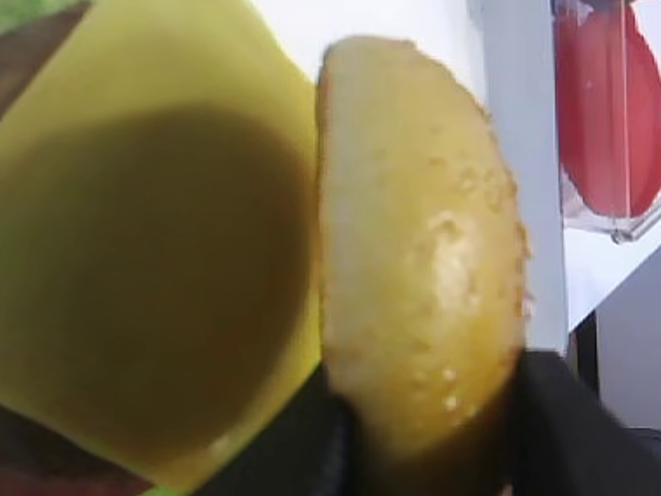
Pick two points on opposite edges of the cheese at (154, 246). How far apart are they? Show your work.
Real size ≈ 8.0 cm
Edge pixels: (24, 412), (295, 68)
Apparent size = √((295 - 24)² + (412 - 68)²) = 438 px
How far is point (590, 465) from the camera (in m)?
0.085
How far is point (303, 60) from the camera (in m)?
0.239
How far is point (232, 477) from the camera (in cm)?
8.3
